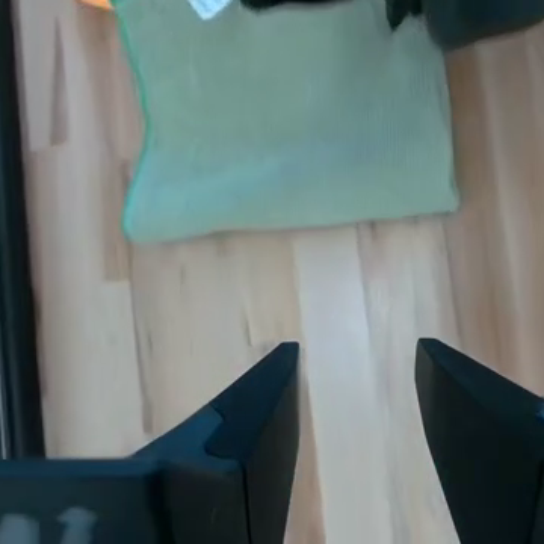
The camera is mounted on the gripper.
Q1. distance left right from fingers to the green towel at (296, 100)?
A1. left 2.0 centimeters

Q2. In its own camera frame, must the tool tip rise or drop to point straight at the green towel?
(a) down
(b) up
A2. b

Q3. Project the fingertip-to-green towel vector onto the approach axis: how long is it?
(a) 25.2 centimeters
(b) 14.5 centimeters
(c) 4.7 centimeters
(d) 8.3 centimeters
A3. a

